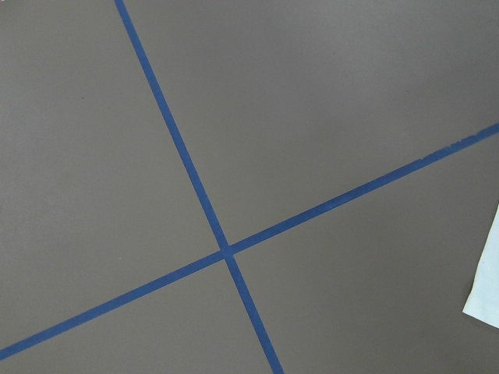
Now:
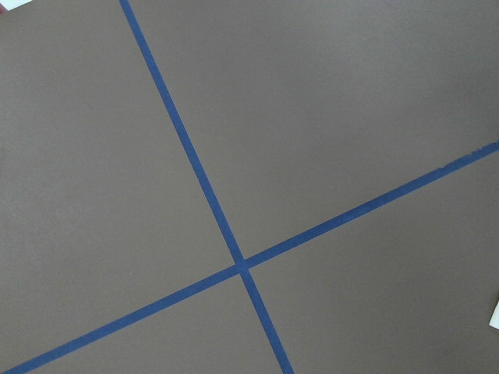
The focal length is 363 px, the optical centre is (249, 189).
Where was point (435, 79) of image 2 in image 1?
[418, 72]
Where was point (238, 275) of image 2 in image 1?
[223, 260]
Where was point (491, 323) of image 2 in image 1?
[465, 310]
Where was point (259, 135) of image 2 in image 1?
[245, 126]
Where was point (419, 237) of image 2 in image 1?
[398, 225]
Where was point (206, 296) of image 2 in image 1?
[192, 280]
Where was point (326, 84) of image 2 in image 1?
[311, 76]
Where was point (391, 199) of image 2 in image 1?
[372, 188]
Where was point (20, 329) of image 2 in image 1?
[13, 310]
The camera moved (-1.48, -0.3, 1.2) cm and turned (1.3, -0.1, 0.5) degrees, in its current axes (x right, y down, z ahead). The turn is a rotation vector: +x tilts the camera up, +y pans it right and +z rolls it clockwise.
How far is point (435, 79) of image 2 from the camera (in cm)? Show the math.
Match in image 1: (418, 72)
Lens distortion: small
With the camera's turn undone = (418, 72) rotated by (-1.3, 0.1, -0.5) degrees = (417, 79)
Shift in x = 417 - 435 = -18 px
Pixels from centre = 417 - 249 = 168 px
Depth = (focal length * move right - pixels from centre * move ahead) / shift = (363 * (-1.48) - 168 * 1.2) / (-18) = (-537.24 - 201.6) / (-18) = -738.84 / (-18) = 41.0 cm
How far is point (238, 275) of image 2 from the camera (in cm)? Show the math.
Match in image 1: (223, 260)
Lens distortion: small
With the camera's turn undone = (223, 260) rotated by (-1.3, 0.1, -0.5) degrees = (224, 269)
Shift in x = 224 - 238 = -14 px
Pixels from centre = 224 - 249 = -25 px
Depth = (focal length * move right - pixels from centre * move ahead) / shift = (363 * (-1.48) - (-25) * 1.2) / (-14) = (-537.24 - (-30)) / (-14) = -507.24 / (-14) = 36.2 cm
